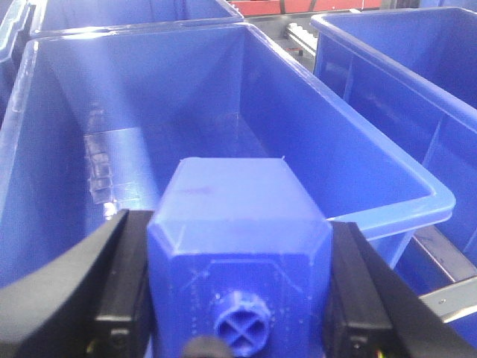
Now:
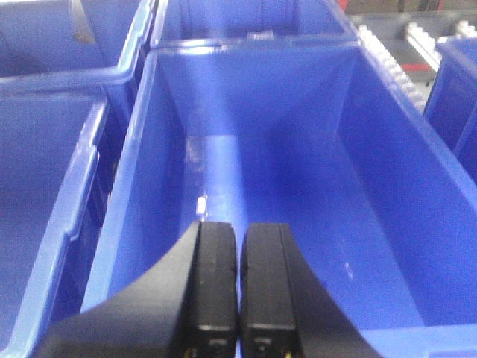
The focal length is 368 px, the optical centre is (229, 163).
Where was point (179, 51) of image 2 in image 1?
[63, 37]
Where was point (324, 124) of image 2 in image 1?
[226, 107]
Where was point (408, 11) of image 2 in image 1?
[288, 13]
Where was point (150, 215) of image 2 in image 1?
[44, 198]
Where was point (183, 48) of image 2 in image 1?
[67, 34]
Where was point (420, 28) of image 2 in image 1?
[300, 27]
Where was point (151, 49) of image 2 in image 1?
[31, 38]
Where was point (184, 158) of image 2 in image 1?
[84, 155]
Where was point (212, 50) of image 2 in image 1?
[100, 35]
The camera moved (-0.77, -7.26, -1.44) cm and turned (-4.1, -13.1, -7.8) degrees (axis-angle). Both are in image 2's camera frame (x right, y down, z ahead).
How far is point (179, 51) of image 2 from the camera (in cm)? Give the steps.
In image 1: (63, 37)
Lens distortion: small
Without the rotation = (63, 37) rotated by (4.1, 13.1, 7.8) degrees = (172, 1)
Shift in y = 1 - 51 = -50 px
Pixels from centre = 1 - 163 = -162 px
Depth = (focal length · move down - pixels from centre · move ahead) / shift = (368 · (-7.26) - (-162) · (-1.44)) / (-50) = (-2671.68 - 233.28) / (-50) = -2904.96 / (-50) = 58.1 cm
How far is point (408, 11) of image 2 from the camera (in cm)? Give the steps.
In image 1: (288, 13)
Lens distortion: small
Without the rotation = (288, 13) rotated by (4.1, 13.1, 7.8) degrees = (407, -15)
Shift in y = -15 - 11 = -26 px
Pixels from centre = -15 - 163 = -178 px
Depth = (focal length · move down - pixels from centre · move ahead) / shift = (368 · (-7.26) - (-178) · (-1.44)) / (-26) = (-2671.68 - 256.32) / (-26) = -2928 / (-26) = 112.6 cm
